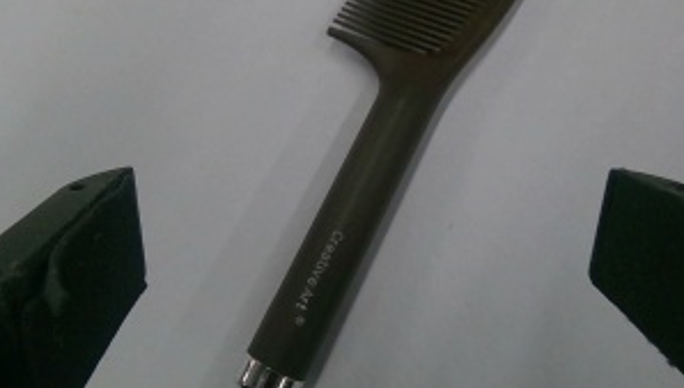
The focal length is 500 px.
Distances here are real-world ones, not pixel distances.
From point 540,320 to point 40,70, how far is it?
19.8 centimetres

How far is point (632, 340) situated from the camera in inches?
6.16

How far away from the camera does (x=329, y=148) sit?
0.561 feet

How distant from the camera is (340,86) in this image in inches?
6.86

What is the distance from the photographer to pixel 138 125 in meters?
0.18

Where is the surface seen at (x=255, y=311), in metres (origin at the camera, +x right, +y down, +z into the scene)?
(-0.029, 0.039, 0.164)

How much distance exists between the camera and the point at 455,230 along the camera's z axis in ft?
0.54

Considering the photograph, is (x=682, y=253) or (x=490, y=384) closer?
(x=682, y=253)

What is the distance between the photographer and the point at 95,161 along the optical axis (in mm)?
175

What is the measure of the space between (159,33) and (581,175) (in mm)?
156

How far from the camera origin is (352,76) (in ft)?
0.57

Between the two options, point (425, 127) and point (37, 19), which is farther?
point (37, 19)

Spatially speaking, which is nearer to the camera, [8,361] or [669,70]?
[8,361]

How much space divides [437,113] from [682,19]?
0.286 feet

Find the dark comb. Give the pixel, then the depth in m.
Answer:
[368,191], 0.152 m

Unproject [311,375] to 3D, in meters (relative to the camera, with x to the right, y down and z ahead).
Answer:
(-0.010, 0.058, 0.160)

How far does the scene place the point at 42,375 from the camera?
0.208 feet

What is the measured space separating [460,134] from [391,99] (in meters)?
0.03
